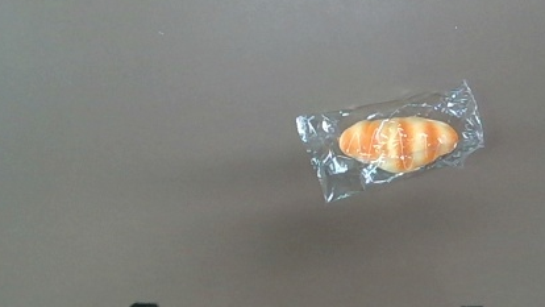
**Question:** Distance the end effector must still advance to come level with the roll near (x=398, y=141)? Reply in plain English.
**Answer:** Ignoring sideways offset, the roll near (x=398, y=141) is ahead of the fingertips along the approach axis by 39.5 cm.

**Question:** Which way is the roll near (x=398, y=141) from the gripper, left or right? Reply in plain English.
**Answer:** To line up with the roll near (x=398, y=141), the gripper must shift right.

